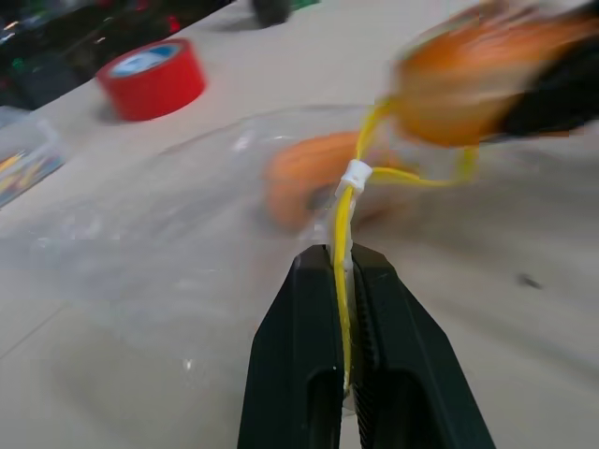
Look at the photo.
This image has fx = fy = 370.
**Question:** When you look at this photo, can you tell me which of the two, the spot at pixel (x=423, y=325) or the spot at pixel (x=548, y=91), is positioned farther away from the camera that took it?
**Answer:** the spot at pixel (x=548, y=91)

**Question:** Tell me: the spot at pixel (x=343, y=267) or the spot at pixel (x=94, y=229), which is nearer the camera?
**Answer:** the spot at pixel (x=343, y=267)

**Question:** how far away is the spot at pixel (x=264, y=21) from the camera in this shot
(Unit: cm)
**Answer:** 48.9 centimeters

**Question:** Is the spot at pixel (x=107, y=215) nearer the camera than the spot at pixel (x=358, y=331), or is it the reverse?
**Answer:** the spot at pixel (x=358, y=331)

